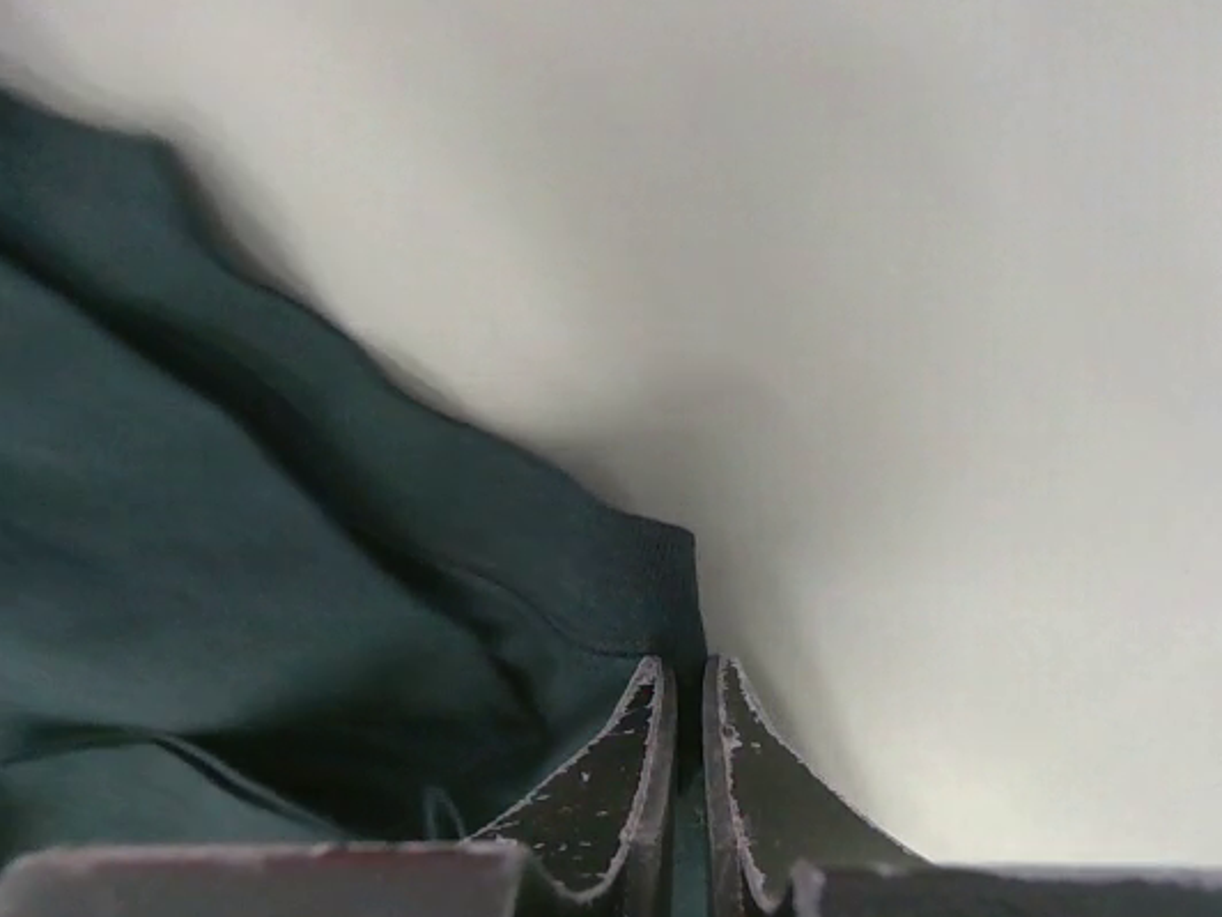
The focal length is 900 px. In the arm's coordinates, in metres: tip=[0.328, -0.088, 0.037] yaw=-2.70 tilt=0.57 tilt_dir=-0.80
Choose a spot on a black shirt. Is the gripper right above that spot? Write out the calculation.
Black shirt: at (256, 612)
Going straight down, the gripper lands at: (721, 616)
Offset right in the picture: about -0.076 m
Offset up in the picture: about 0.006 m
Picture right, in the arm's axes = (cos(yaw), sin(yaw)) = (cos(-2.70), sin(-2.70)) = (-0.904, -0.427)
Picture up, in the arm's axes = (-sin(yaw), cos(yaw)) = (0.427, -0.904)
Move = offset right * picture right + offset up * picture up = -0.076 * (-0.904, -0.427) + 0.006 * (0.427, -0.904) = (0.071, 0.027) m
New position = tip + move = (0.328, -0.088) + (0.071, 0.027) = (0.399, -0.061) m
Length of the move = sqrt(0.071^2 + 0.027^2) = 0.076 m
Lined up (within 0.02 m)? 0.076 >= 0.02, so no
